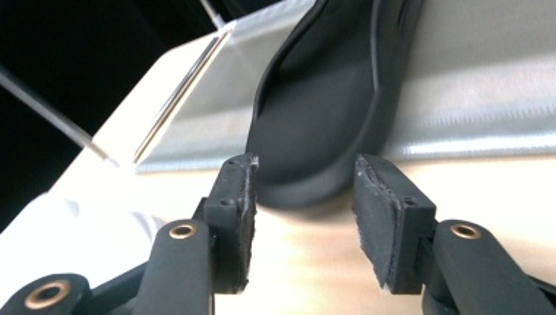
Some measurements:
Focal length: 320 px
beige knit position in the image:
beige knit not visible
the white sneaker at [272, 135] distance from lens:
no white sneaker in this image
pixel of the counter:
[493, 195]
